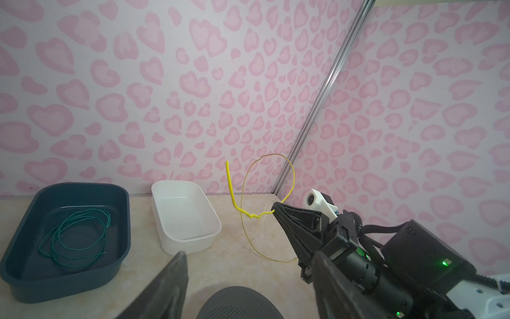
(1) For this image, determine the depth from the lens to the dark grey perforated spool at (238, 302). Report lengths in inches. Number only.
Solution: 13.9
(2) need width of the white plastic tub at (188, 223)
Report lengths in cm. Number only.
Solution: 17.0
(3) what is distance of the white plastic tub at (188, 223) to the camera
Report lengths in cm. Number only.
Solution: 56.6
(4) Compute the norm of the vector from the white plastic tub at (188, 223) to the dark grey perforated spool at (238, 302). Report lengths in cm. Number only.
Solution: 28.3
